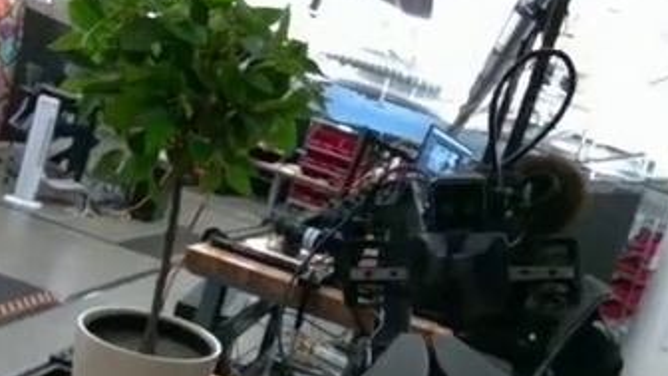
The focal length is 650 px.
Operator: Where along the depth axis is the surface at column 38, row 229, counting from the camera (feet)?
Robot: roughly 15.8 feet
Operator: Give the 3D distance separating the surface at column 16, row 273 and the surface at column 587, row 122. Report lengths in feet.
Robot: roughly 13.7 feet
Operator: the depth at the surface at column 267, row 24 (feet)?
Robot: roughly 1.8 feet
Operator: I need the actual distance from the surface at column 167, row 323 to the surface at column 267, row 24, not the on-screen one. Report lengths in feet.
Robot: roughly 1.1 feet
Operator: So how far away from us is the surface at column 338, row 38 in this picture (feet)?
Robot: roughly 17.9 feet
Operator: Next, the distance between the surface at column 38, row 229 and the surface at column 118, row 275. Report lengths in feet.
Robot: roughly 3.1 feet
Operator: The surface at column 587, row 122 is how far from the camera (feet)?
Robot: roughly 16.6 feet
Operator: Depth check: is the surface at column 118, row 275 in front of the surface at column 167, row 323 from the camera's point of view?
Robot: no
